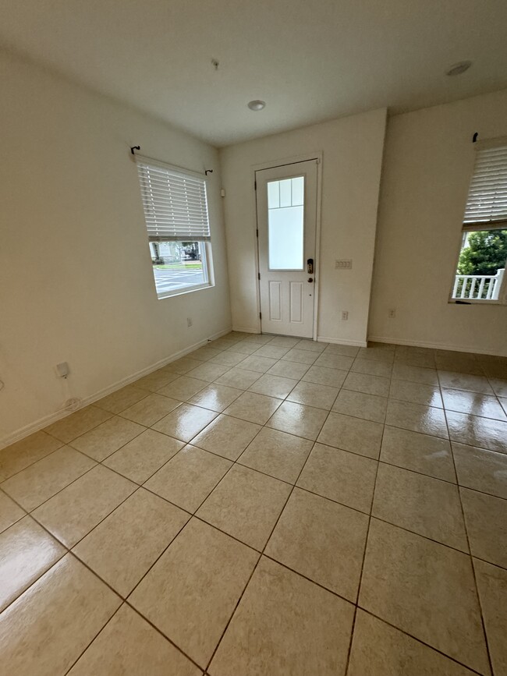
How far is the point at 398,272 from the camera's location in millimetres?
3354

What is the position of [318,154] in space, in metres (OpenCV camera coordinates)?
(0.76, -2.13, 3.14)

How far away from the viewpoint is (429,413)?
2.14 m

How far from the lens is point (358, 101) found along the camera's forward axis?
2.63 m

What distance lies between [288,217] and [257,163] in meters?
0.81

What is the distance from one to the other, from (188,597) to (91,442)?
4.39ft

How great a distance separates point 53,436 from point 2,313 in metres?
0.98

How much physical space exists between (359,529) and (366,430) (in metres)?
0.78

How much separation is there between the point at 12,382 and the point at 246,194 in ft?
10.8

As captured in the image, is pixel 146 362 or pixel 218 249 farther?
pixel 218 249

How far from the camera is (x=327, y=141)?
3074 millimetres

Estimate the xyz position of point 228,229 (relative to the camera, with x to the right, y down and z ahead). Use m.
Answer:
(-0.36, -1.59, 3.95)

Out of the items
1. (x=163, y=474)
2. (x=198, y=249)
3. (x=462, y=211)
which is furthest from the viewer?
(x=198, y=249)

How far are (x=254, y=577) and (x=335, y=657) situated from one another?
365mm

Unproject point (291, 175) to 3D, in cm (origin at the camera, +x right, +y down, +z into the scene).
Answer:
(47, -202, 333)

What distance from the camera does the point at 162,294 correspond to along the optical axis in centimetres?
318

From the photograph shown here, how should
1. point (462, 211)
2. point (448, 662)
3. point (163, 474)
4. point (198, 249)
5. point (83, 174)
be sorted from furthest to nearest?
point (198, 249)
point (462, 211)
point (83, 174)
point (163, 474)
point (448, 662)

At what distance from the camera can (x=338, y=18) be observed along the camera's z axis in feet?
5.50

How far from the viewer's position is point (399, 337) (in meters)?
3.55

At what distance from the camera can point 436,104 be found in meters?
2.77

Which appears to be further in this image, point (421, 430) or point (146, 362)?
point (146, 362)

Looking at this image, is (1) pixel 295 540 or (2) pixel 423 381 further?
(2) pixel 423 381

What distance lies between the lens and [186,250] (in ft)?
11.3
